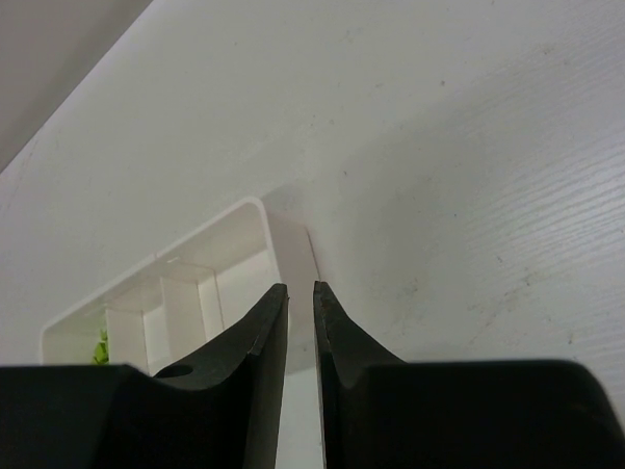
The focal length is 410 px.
The point at (x=110, y=146) and the point at (x=601, y=341): which of them is farther from the lens?
It's the point at (x=110, y=146).
Camera-to-point at (x=590, y=303) range?
The camera is 20.2 cm from the point at (x=590, y=303).
Camera-to-point at (x=69, y=348) range?
Estimated at 41.7 cm.
What's the depth of the point at (x=361, y=51) in this frame?
I'd estimate 30.9 cm.
